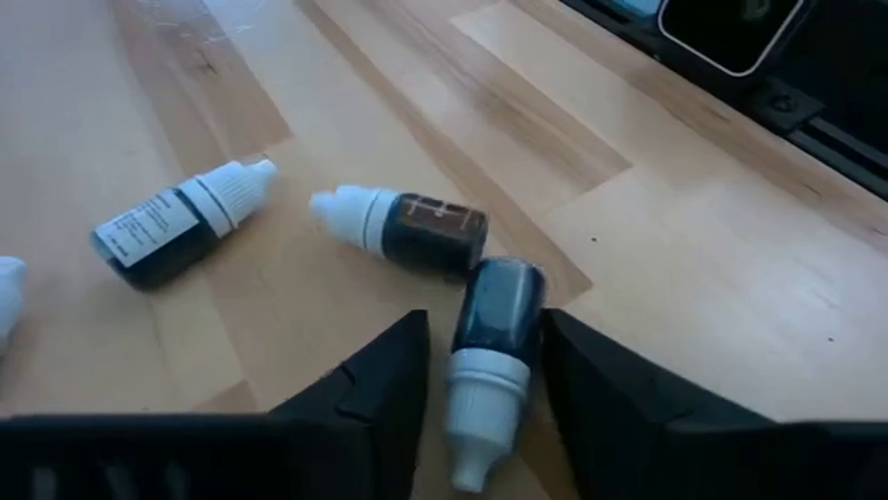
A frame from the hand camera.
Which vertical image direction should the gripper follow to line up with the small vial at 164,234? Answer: up
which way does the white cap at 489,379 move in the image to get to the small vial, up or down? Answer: up
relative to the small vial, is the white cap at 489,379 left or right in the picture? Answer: right
